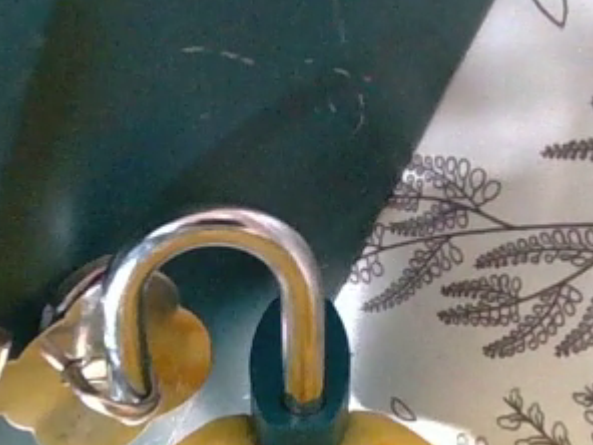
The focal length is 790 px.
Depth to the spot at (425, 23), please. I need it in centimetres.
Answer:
8.7 centimetres
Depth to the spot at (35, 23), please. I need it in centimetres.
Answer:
5.8 centimetres
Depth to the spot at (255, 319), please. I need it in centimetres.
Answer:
10.3 centimetres
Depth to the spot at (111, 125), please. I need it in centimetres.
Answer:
6.9 centimetres
